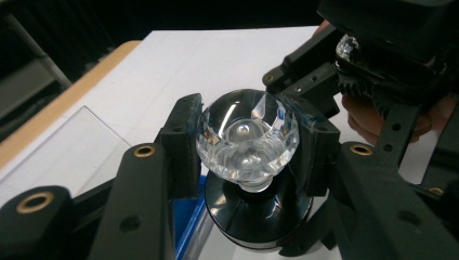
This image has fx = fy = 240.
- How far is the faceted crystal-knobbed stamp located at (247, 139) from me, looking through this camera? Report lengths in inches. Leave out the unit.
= 3.4
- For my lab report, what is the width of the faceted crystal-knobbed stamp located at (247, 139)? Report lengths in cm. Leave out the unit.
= 3.7
